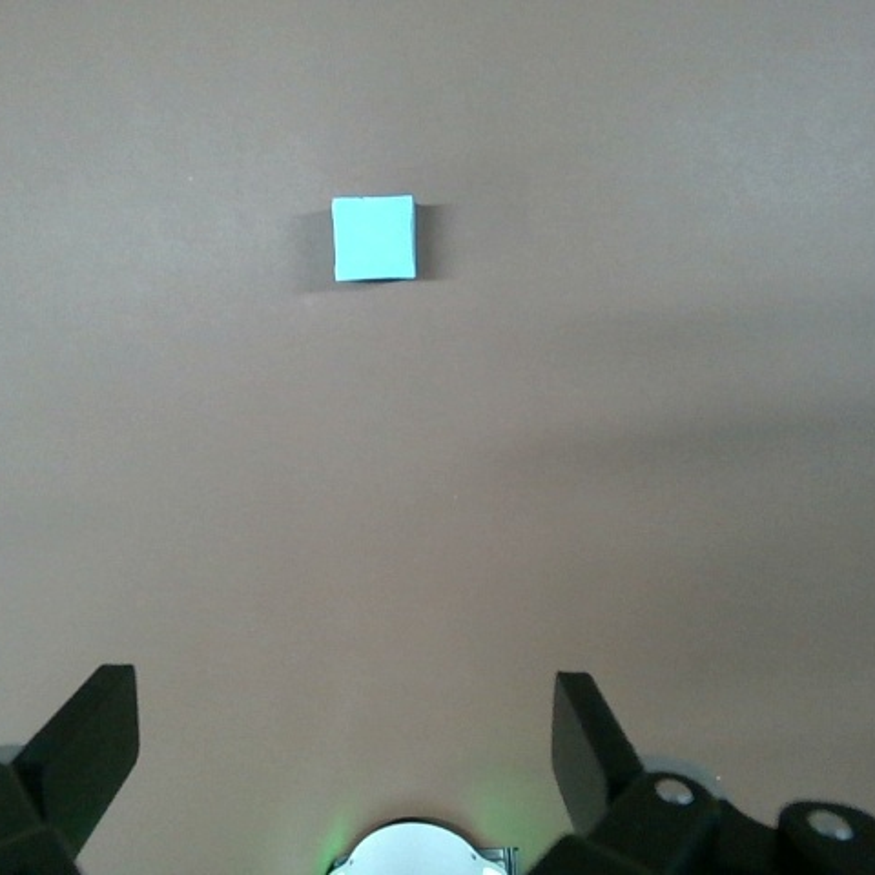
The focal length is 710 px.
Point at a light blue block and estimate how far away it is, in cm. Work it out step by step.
Pixel: (374, 228)
Endpoints: (373, 198), (375, 280)
Size in the image = √((375 - 373)² + (280 - 198)²) = 82 px
True size ≈ 5.9 cm
Distance = focal length · true size / size in the image = 710 · 5.9 / 82 = 51.1 cm
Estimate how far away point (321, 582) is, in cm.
65.8
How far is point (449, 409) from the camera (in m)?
0.611
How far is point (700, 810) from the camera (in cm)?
10.1
